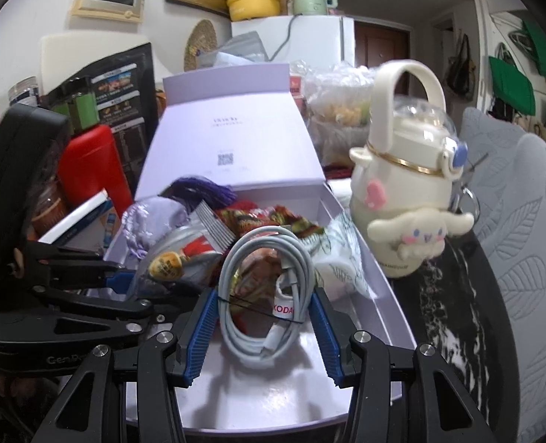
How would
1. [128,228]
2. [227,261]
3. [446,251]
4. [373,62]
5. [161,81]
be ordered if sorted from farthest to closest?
[373,62] > [161,81] > [446,251] > [128,228] > [227,261]

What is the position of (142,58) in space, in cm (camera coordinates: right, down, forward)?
(-20.8, -27.2, 25.7)

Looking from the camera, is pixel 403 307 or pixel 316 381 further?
pixel 403 307

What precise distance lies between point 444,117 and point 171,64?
29.87 inches

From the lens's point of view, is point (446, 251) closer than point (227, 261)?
No

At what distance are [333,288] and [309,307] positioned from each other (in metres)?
0.054

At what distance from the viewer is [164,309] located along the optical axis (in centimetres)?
11.4

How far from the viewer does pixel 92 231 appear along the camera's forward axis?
205 mm

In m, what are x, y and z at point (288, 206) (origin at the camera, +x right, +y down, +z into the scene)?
(0.017, -0.017, 0.262)

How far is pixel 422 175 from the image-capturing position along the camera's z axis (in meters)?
0.138

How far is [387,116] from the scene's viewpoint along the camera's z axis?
131mm

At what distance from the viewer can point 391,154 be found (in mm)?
146

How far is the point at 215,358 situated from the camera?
5.78 inches

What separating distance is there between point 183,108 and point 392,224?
0.354 m

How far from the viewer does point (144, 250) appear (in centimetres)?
16.5

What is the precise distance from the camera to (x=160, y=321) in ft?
0.354

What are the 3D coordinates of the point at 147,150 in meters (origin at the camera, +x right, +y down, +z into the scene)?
(-0.209, -0.122, 0.330)

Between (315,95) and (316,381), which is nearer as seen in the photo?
(316,381)

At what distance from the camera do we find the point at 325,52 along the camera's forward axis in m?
0.705

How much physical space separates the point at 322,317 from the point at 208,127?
0.293m

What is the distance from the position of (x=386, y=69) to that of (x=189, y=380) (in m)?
0.207

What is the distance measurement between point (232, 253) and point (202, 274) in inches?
0.99

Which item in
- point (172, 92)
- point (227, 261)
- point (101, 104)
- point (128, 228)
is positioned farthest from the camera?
point (172, 92)
